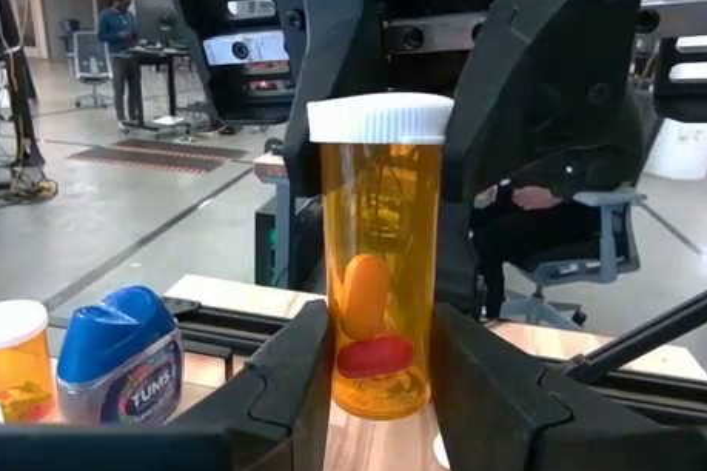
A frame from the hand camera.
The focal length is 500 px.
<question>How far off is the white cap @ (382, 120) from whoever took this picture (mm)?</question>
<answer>About 86 mm.</answer>
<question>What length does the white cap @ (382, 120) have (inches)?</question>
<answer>About 1.0 in.</answer>
